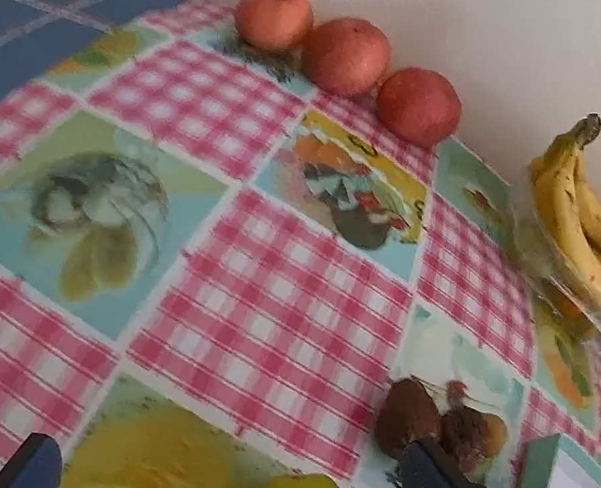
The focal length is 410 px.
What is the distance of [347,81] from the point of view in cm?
34.3

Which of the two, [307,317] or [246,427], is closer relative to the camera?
[246,427]

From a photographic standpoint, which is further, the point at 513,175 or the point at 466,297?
the point at 513,175

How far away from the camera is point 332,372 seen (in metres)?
0.201

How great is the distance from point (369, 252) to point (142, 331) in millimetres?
147

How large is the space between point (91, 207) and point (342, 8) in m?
0.344

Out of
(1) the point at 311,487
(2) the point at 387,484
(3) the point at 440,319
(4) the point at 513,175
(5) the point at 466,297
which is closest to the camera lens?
(1) the point at 311,487

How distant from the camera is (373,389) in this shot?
207 millimetres

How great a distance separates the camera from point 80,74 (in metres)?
0.249

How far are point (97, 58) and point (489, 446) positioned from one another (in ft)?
1.233

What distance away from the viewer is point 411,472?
9.6cm

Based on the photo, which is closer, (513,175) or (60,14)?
(60,14)

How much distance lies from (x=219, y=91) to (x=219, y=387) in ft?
0.707

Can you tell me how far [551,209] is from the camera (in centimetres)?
29.2

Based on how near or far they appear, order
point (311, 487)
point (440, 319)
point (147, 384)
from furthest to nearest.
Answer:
1. point (440, 319)
2. point (147, 384)
3. point (311, 487)

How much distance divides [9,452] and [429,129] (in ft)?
1.224

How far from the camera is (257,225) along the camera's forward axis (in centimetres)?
23.2

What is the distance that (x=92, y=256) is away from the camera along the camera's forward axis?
180 millimetres

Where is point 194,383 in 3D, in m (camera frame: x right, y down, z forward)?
(-0.046, 0.061, 0.168)

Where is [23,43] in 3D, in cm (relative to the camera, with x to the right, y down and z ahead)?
(-21.3, -18.0, 25.2)

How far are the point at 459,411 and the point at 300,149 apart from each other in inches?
7.68

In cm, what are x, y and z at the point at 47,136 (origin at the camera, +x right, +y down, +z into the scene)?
(-14.7, -7.2, 20.8)

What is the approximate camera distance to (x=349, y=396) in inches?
7.81
